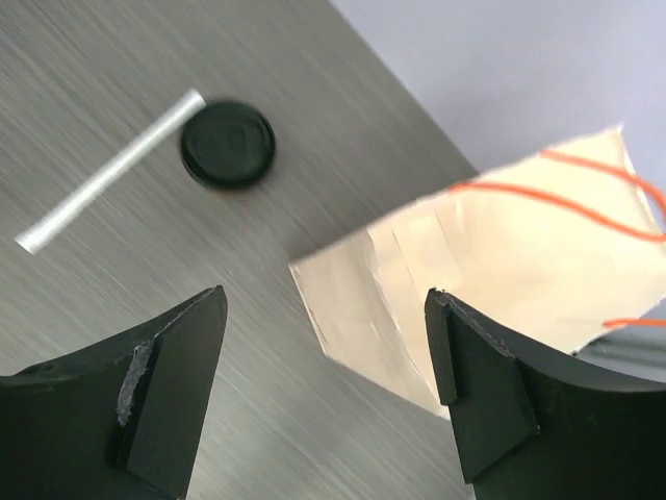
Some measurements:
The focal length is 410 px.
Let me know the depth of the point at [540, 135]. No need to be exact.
44 cm
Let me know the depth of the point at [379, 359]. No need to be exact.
29 cm
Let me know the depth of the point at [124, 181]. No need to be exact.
44 cm
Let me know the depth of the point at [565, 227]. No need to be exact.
28 cm
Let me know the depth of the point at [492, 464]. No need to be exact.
9 cm
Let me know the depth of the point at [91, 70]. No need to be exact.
44 cm
